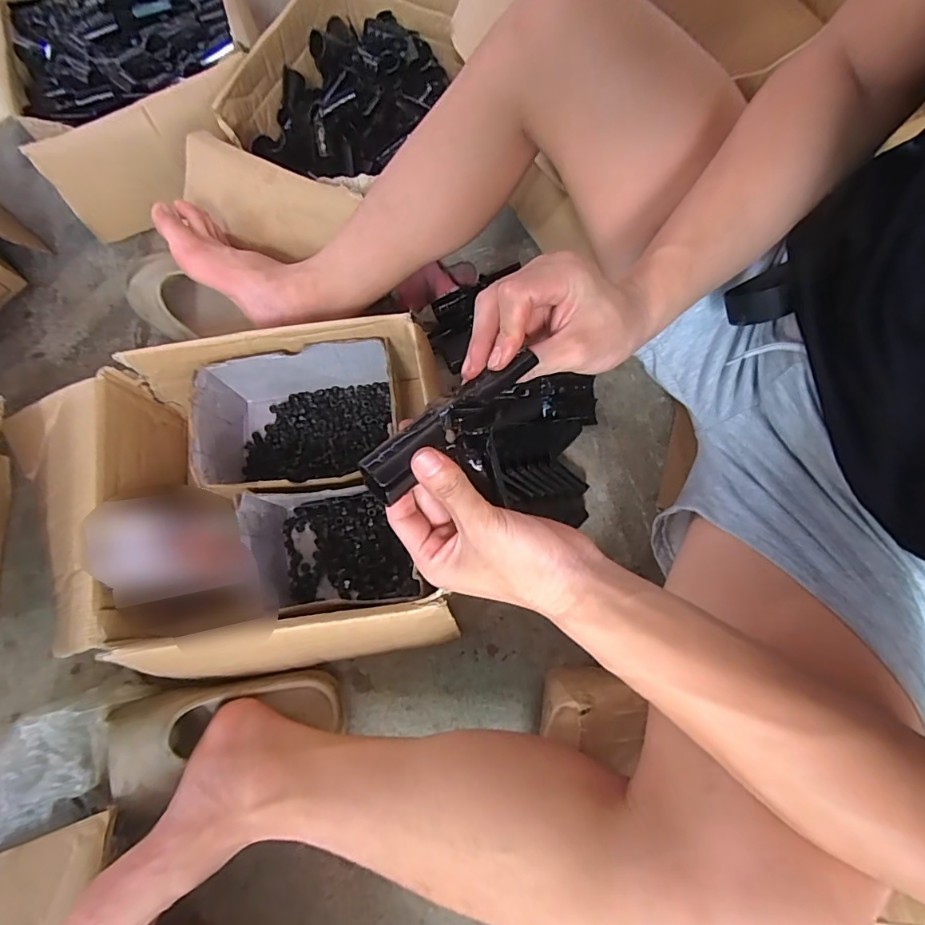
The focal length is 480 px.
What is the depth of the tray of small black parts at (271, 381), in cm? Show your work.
Edge pixels: (194, 381), (391, 381)
Actual size ≈ 22.0 cm
Apparent size = 391 − 194 = 197 px
Distance from the camera = focal length × actual size / apparent size = 480 × 22.0 / 197 = 53.6 cm
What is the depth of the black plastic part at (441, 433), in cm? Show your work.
Edge pixels: (369, 488), (537, 360)
Actual size ≈ 12.8 cm
Apparent size = √((537 − 369)² + (488 − 360)²) = 211 px
Distance from the camera = focal length × actual size / apparent size = 480 × 12.8 / 211 = 29.1 cm
